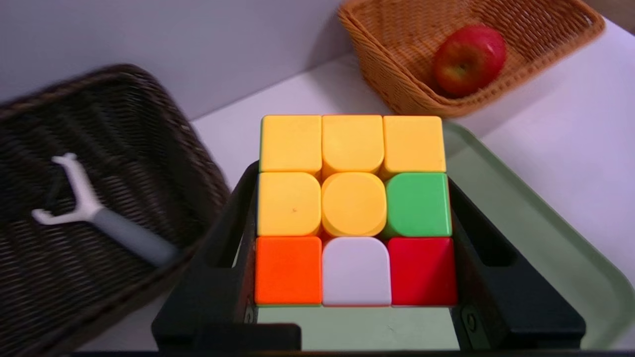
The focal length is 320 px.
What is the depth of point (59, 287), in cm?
27.7
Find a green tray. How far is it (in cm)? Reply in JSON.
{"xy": [592, 284], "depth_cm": 31.8}
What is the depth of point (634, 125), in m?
0.425
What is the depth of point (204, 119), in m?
0.386
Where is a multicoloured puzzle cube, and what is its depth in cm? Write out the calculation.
Pixel: (355, 251)
Opposite edges: (258, 210), (449, 210)
Size in the image = 449 - 258 = 191 px
Physical size ≈ 5.7 cm
Depth = focal length × physical size / size in the image = 320 × 5.7 / 191 = 9.5 cm
